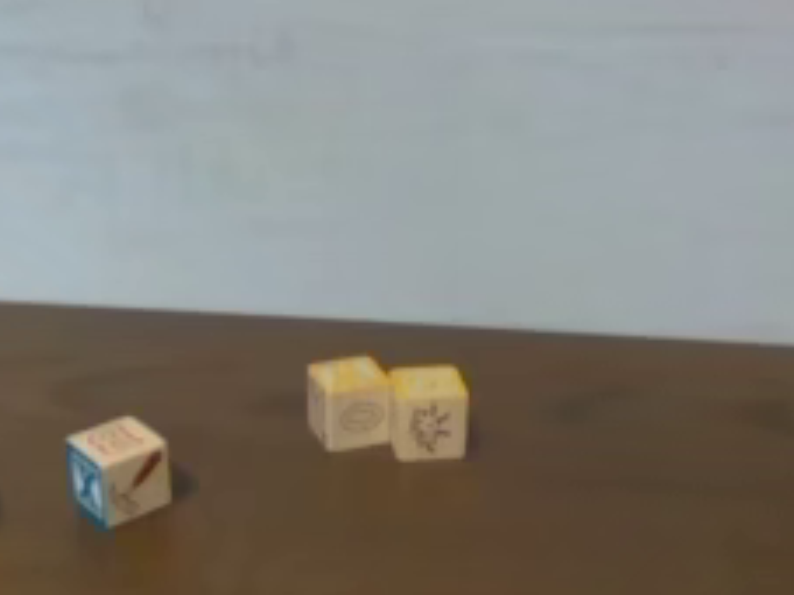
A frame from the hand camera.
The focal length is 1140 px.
Tell me how wide the blue-faced cube at pixel (x=120, y=456) is. (in centimeters) Answer in JSON.

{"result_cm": 4.0}

